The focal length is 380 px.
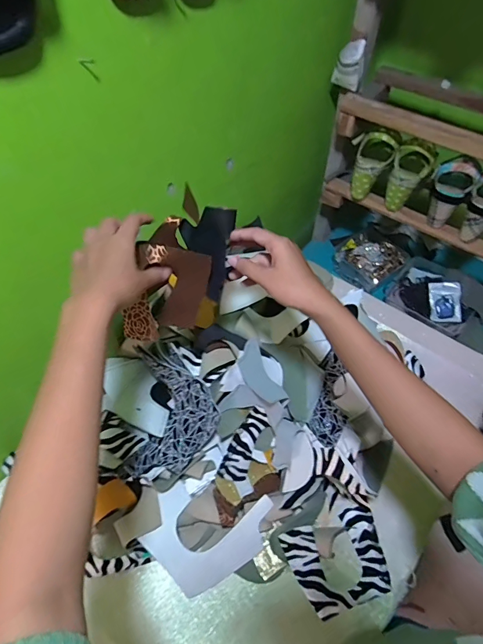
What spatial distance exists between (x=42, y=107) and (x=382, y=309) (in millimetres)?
715

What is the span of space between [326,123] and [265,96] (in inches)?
10.43

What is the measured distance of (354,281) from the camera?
41.40 inches

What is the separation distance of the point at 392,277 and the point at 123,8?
0.852 metres

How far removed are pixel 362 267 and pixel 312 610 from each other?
0.766 m

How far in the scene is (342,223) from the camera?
4.073 feet

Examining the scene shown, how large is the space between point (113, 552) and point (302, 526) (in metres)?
0.303

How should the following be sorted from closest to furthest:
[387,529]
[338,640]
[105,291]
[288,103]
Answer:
1. [105,291]
2. [338,640]
3. [387,529]
4. [288,103]

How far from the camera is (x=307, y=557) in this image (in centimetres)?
57.7

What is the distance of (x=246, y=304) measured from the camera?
67.2 centimetres

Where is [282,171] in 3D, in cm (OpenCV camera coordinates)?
(9.5, -35.0, 88.4)

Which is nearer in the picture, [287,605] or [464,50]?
[287,605]

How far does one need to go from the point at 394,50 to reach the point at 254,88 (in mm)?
600

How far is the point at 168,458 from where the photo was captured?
565 mm

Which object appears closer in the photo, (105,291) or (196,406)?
(105,291)

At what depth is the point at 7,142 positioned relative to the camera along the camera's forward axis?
14.98 inches

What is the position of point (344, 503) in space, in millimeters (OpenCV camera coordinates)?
(170, 299, 627)

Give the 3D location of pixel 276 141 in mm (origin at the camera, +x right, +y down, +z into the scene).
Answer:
(74, -385, 813)

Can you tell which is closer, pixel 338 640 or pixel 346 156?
pixel 338 640

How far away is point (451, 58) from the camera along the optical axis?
954 mm

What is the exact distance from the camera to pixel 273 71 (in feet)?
2.196

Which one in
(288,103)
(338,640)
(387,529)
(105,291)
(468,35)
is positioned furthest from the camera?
(468,35)

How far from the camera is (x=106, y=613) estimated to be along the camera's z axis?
1.767ft
